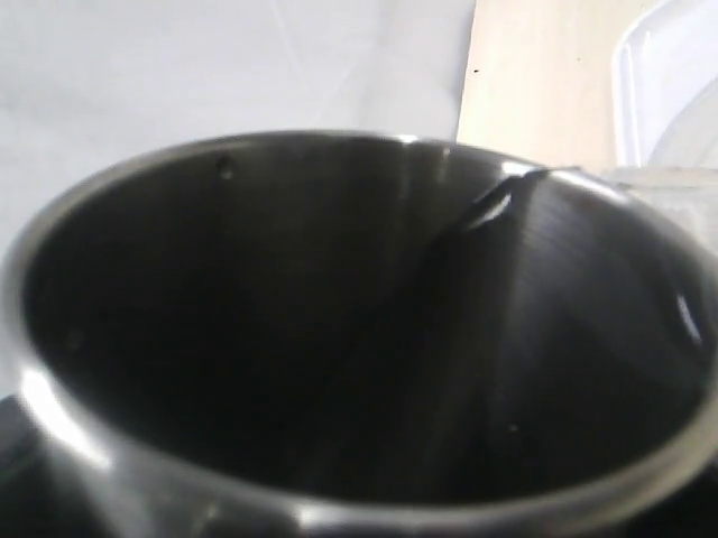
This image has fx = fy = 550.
- the spot at (716, 49) z distance from camera: 12.9 in
- camera proximity the spot at (194, 105) vs the spot at (451, 111): the spot at (194, 105)
- the spot at (677, 77) depth: 13.7 in
- the spot at (288, 39) camera distance: 21.5 in
- the spot at (594, 137) depth: 15.7 in
